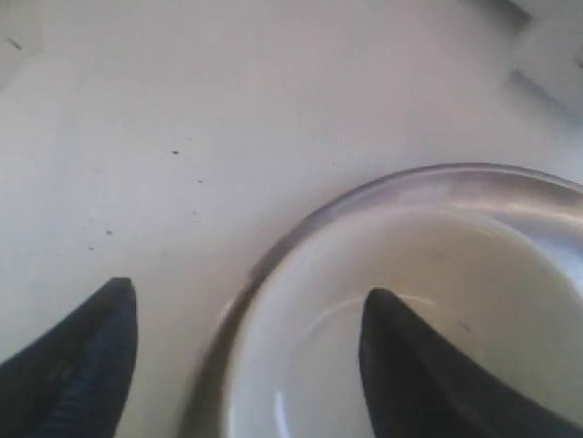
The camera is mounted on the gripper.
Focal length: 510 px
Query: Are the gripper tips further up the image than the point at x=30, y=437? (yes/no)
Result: Yes.
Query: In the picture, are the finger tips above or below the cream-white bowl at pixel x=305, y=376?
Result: The finger tips appear above the cream-white bowl at pixel x=305, y=376 in the picture.
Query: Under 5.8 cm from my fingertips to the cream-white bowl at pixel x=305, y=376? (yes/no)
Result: No
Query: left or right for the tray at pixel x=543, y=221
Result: Should be right.
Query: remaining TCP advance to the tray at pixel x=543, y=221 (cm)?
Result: About 8.3 cm, forward only.
